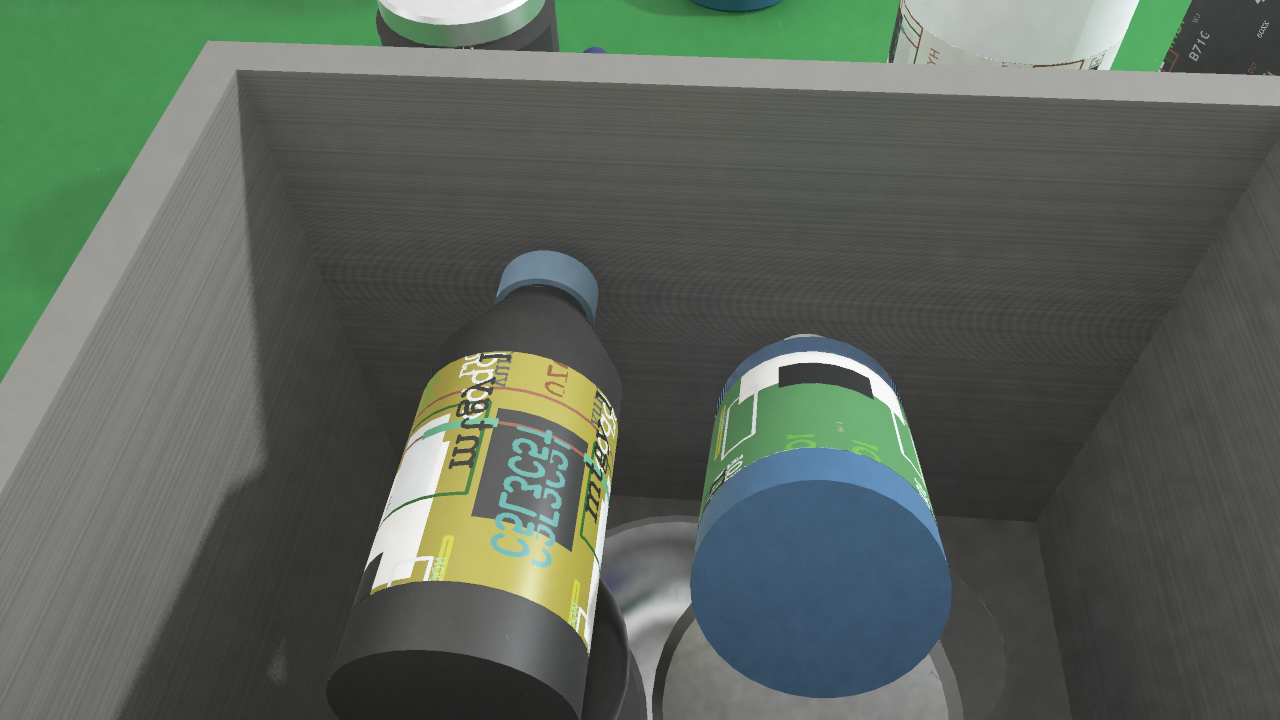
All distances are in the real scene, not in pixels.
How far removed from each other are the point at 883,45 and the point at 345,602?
0.481 metres

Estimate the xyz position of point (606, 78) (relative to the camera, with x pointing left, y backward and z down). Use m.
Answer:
(0.009, -0.255, -0.074)

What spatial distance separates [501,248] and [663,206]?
5.6 centimetres

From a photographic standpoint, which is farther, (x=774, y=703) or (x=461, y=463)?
(x=774, y=703)

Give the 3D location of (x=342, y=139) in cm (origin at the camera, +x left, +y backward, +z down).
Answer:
(8.5, -27.7, -6.3)

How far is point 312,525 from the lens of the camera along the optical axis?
32.9 cm

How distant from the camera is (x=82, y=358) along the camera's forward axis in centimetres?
20.2

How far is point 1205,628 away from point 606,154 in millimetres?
216

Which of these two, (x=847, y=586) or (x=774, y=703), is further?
(x=774, y=703)

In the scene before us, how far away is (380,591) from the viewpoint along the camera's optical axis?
195 millimetres

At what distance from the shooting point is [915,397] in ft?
1.151

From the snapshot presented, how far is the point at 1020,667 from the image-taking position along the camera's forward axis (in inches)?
14.78

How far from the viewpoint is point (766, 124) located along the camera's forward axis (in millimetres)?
260

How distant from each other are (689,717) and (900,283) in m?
0.146

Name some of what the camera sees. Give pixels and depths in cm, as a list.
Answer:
- bottle (493, 518): 20.2 cm

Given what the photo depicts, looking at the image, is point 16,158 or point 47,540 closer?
point 47,540

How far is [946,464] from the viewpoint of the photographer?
384 millimetres

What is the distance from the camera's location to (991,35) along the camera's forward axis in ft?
1.170
